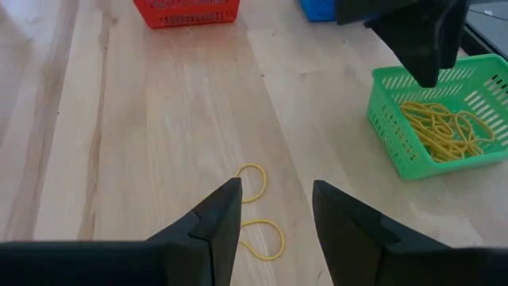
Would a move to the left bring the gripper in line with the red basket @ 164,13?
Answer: Yes.
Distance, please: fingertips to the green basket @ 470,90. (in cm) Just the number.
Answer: 31.5
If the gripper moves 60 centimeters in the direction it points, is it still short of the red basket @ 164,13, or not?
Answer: No.
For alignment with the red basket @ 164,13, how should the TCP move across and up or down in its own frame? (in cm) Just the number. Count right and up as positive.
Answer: -13.1, 10.0
